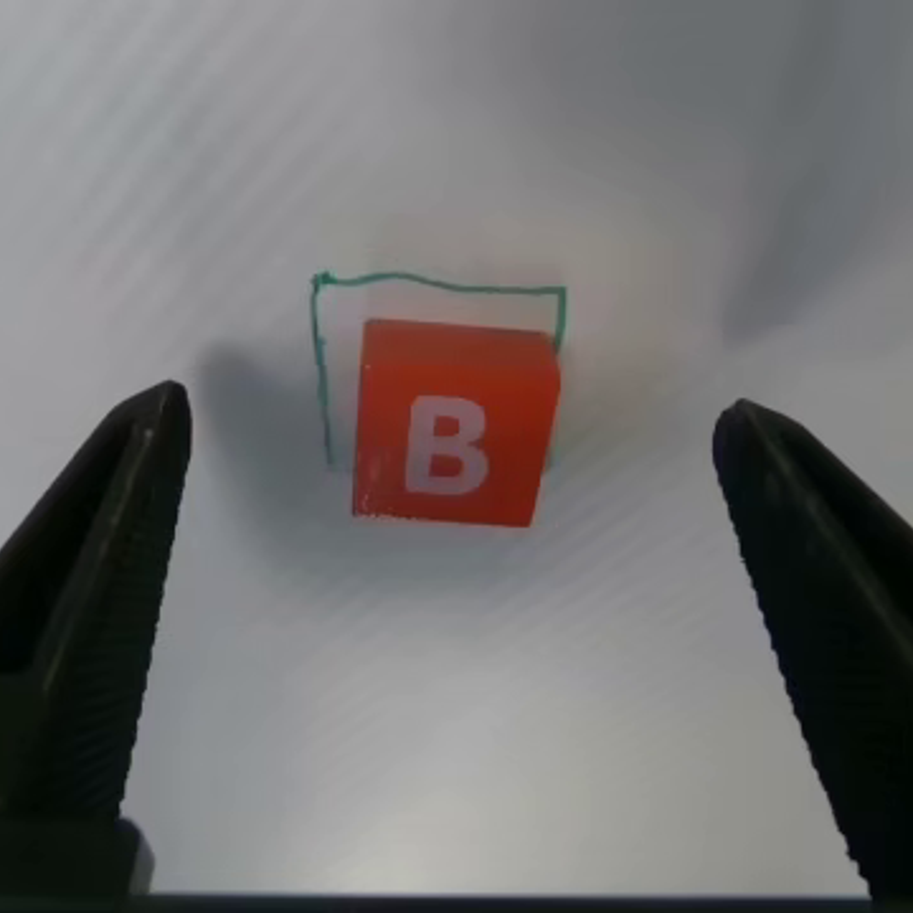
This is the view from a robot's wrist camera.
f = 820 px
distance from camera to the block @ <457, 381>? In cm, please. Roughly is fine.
12 cm
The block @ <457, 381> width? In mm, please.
30 mm
